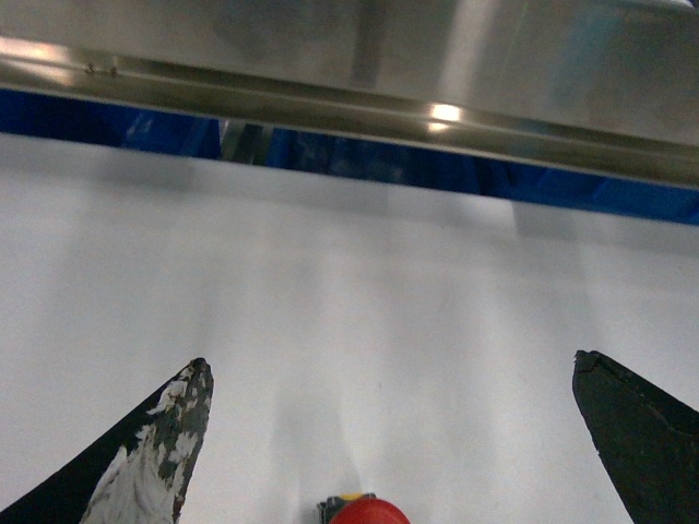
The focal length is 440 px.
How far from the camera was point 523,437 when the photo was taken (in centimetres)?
26.9

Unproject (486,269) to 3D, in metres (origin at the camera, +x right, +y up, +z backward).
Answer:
(0.095, 0.003, -0.328)

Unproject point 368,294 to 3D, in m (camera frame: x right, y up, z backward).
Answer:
(0.007, -0.015, -0.301)

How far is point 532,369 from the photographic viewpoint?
29.3 cm

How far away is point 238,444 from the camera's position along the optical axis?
0.242 metres

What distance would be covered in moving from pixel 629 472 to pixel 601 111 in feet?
0.737

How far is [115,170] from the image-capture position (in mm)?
319

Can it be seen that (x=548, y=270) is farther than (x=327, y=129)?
Yes

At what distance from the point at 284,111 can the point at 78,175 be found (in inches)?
6.66

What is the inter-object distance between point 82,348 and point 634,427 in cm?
27.3

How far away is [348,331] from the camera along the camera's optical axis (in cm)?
28.5

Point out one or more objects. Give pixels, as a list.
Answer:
- red button (366, 511)

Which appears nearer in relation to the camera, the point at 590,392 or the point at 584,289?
the point at 590,392

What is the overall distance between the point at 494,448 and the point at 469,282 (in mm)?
113

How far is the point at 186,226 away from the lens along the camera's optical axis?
0.305 metres

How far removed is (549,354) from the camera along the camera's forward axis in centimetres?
30.1

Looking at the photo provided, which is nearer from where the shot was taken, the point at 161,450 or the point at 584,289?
the point at 161,450

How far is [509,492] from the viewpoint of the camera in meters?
0.252
